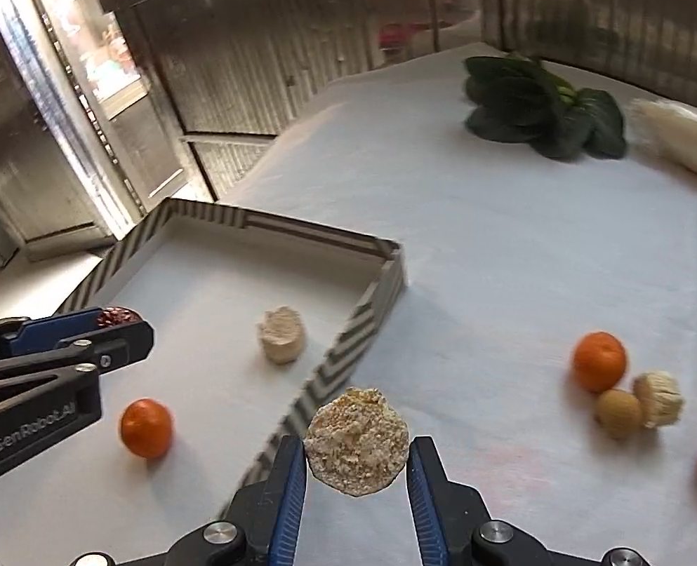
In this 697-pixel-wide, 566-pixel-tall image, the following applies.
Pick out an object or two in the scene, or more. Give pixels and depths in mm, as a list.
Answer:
- doorway (78, 27): 1368 mm
- corn cob slice (356, 450): 110 mm

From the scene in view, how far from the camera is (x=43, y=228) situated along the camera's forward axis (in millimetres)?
1875

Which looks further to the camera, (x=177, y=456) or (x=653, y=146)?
(x=653, y=146)

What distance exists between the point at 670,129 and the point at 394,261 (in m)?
0.316

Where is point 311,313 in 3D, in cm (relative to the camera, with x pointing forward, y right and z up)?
(27.7, -2.4, -1.9)

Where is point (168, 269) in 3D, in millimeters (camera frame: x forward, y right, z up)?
(337, -148, 14)

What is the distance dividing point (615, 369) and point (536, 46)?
1.708 feet

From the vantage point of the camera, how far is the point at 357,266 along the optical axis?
282 millimetres

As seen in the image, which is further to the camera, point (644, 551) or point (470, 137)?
point (470, 137)

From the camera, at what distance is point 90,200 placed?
5.536 feet

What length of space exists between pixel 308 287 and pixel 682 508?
266mm

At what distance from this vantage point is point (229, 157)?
3.572ft

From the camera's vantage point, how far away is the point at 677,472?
0.527ft

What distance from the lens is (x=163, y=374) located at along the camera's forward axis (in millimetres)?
264

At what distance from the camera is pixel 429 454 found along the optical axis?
0.104 meters

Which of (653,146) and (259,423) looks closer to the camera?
(259,423)

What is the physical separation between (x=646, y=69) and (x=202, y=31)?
83.3cm

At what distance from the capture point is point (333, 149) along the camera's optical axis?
0.423m
